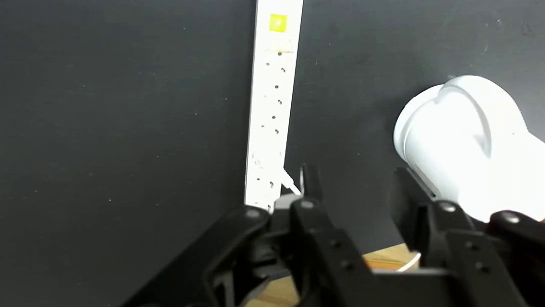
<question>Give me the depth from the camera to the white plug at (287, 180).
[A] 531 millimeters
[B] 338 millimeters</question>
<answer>A</answer>
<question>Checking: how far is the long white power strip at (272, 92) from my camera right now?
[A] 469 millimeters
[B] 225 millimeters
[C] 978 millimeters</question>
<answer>A</answer>
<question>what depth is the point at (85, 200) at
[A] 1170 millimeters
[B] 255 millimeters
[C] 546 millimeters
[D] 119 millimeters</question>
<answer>C</answer>
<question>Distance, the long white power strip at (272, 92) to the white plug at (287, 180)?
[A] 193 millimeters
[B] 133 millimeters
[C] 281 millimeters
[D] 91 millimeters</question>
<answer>B</answer>
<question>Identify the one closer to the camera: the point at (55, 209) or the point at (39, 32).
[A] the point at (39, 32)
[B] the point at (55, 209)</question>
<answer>A</answer>
